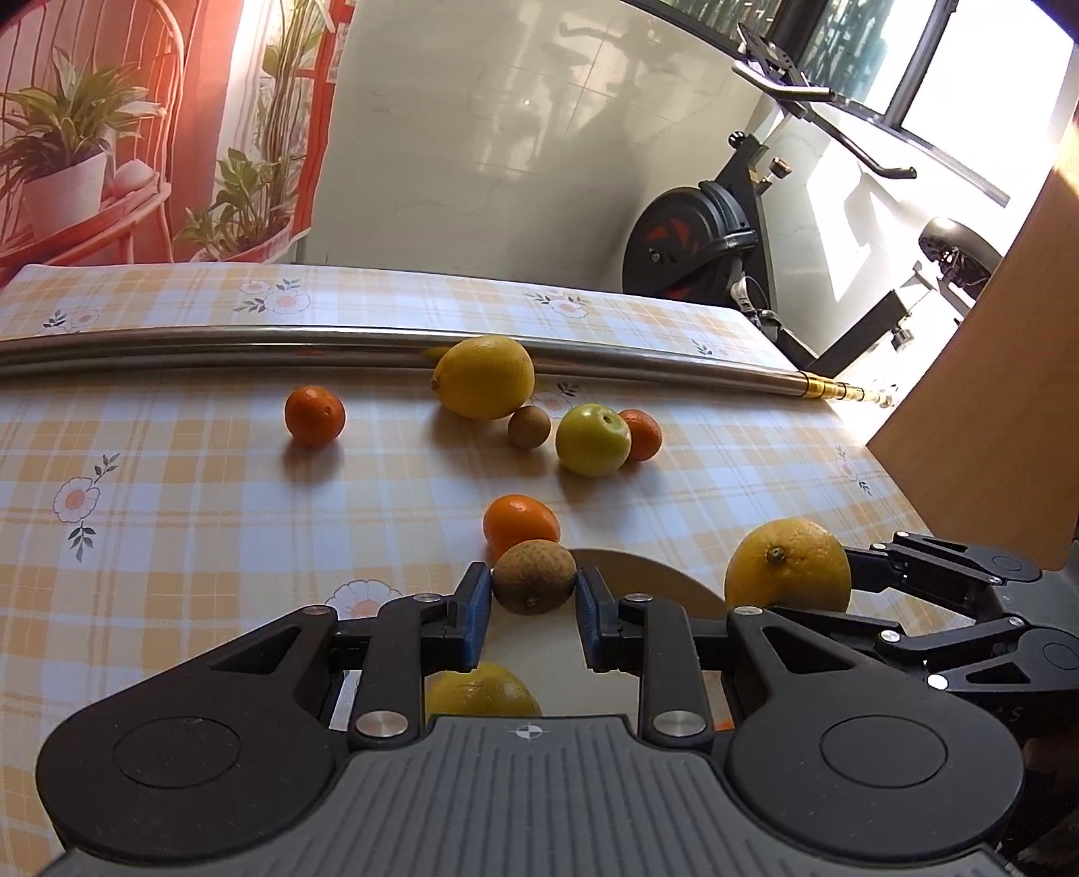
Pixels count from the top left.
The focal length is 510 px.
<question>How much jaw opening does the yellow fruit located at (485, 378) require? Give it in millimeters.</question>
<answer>My estimate is 64 millimeters.</answer>
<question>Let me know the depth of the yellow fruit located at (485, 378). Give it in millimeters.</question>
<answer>It's roughly 301 millimeters from the lens.</answer>
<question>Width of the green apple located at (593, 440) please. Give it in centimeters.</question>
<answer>roughly 5 centimeters</answer>
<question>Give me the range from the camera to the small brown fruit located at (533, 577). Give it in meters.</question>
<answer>Its depth is about 0.14 meters.</answer>
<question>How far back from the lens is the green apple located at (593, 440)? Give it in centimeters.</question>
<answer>It's roughly 30 centimeters from the lens.</answer>
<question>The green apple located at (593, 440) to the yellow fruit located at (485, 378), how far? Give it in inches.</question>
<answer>Around 3 inches, point to point.</answer>
